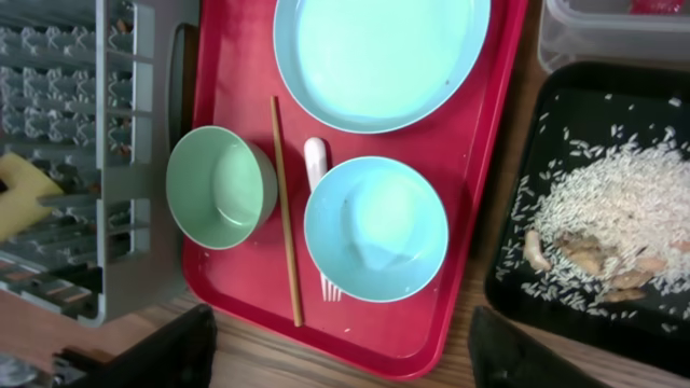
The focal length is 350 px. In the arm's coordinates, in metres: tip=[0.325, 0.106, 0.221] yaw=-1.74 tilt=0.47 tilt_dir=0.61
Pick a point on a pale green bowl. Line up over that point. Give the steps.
Pale green bowl: at (221, 184)
Spot straight below the gripper: (427, 211)
Gap right in the image: about -0.226 m
Gap up in the image: about 0.013 m
Image right, in the arm's axes = (cos(yaw), sin(yaw)) = (cos(-1.74), sin(-1.74)) = (-0.168, -0.986)
Image up, in the arm's axes = (-sin(yaw), cos(yaw)) = (0.986, -0.168)
Move = gap right * image right + gap up * image up = -0.226 * (-0.168, -0.986) + 0.013 * (0.986, -0.168) = (0.051, 0.221) m
Target = tip + move = (0.325, 0.106) + (0.051, 0.221) = (0.376, 0.327) m
Length of the move = sqrt(0.051^2 + 0.221^2) = 0.227 m
Lined up before the move (within 0.02 m)? 0.227 >= 0.02, so no
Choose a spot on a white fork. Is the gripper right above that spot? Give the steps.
White fork: at (315, 147)
Spot straight below the gripper: (427, 211)
Gap right in the image: about -0.107 m
Gap up in the image: about 0.054 m
Image right, in the arm's axes = (cos(yaw), sin(yaw)) = (cos(-1.74), sin(-1.74)) = (-0.168, -0.986)
Image up, in the arm's axes = (-sin(yaw), cos(yaw)) = (0.986, -0.168)
Move = gap right * image right + gap up * image up = -0.107 * (-0.168, -0.986) + 0.054 * (0.986, -0.168) = (0.071, 0.096) m
Target = tip + move = (0.325, 0.106) + (0.071, 0.096) = (0.396, 0.202) m
Length of the move = sqrt(0.071^2 + 0.096^2) = 0.119 m
Lined up (within 0.02 m)? 0.119 >= 0.02, so no
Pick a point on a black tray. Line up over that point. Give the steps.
Black tray: at (597, 96)
Spot straight below the gripper: (427, 211)
Gap right in the image: about 0.118 m
Gap up in the image: about 0.090 m
Image right, in the arm's axes = (cos(yaw), sin(yaw)) = (cos(-1.74), sin(-1.74)) = (-0.168, -0.986)
Image up, in the arm's axes = (-sin(yaw), cos(yaw)) = (0.986, -0.168)
Move = gap right * image right + gap up * image up = 0.118 * (-0.168, -0.986) + 0.090 * (0.986, -0.168) = (0.069, -0.131) m
Target = tip + move = (0.325, 0.106) + (0.069, -0.131) = (0.394, -0.025) m
Length of the move = sqrt(0.069^2 + (-0.131)^2) = 0.148 m
Lined up before the move (within 0.02 m)? 0.148 >= 0.02, so no
